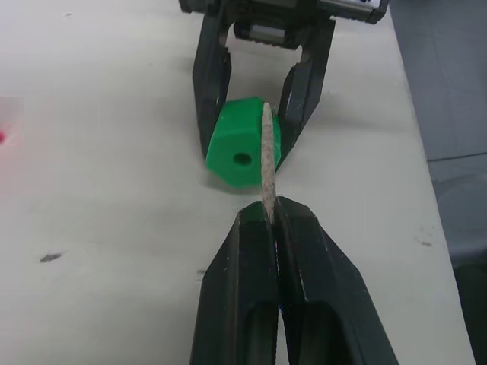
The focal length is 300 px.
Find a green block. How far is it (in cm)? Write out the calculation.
Location: (233, 148)
Edges: (232, 185), (235, 100)
Span in the image = sqrt((235 - 232)**2 + (185 - 100)**2) = 85 px
Real span ~ 3.9 cm
Distance from the camera = focal length * real span / span in the image = 300 * 3.9 / 85 = 13.8 cm
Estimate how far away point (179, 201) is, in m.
0.137
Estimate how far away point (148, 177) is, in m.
0.144
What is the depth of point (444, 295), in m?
0.120
